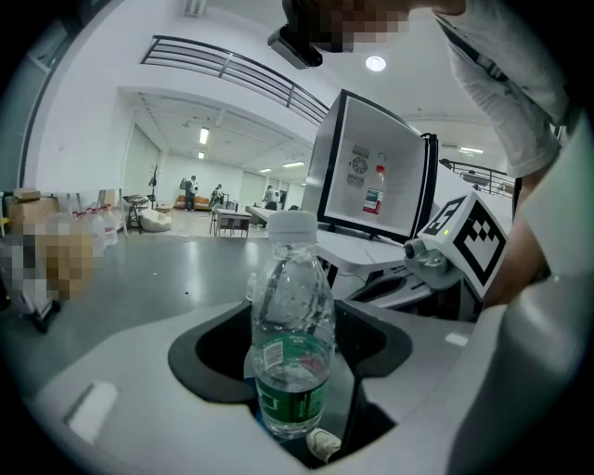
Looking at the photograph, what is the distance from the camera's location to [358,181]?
1.984 ft

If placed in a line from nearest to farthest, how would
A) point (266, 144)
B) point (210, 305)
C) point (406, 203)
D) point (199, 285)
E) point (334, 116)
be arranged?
point (334, 116) < point (406, 203) < point (210, 305) < point (199, 285) < point (266, 144)

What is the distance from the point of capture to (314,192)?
49.2cm

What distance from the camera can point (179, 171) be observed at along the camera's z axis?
4861 mm

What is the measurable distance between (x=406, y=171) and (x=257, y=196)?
6.426 m

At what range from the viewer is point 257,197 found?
6372 millimetres

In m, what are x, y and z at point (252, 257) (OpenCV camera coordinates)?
(-0.582, 0.349, 1.960)

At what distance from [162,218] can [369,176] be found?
4431mm

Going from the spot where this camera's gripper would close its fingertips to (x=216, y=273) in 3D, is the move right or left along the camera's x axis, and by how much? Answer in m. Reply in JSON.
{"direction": "left", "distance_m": 0.817}

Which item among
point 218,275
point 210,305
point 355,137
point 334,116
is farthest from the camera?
point 218,275

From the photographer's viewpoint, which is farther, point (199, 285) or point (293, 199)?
point (293, 199)

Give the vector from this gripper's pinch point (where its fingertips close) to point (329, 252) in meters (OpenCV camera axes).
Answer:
(0.048, -0.024, 0.099)

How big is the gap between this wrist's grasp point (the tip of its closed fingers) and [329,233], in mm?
325

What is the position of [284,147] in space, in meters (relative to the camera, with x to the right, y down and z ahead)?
(-0.261, -2.591, 3.796)

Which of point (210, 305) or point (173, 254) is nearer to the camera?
point (210, 305)

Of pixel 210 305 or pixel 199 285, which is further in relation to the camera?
pixel 199 285

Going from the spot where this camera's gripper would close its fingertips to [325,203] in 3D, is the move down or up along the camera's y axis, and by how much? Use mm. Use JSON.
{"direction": "up", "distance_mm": 142}

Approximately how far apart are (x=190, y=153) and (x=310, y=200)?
6818 mm

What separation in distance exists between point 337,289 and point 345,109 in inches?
66.17

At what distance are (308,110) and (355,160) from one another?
11.670 feet

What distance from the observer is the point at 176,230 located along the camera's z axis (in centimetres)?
290.4

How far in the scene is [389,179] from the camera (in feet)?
1.935

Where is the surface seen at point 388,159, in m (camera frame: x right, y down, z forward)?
(0.488, -0.382, 0.586)

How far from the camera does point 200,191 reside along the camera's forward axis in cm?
556.7

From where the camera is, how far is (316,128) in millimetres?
2910

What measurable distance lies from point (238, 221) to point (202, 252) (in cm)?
113.3

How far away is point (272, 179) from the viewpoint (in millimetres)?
6319
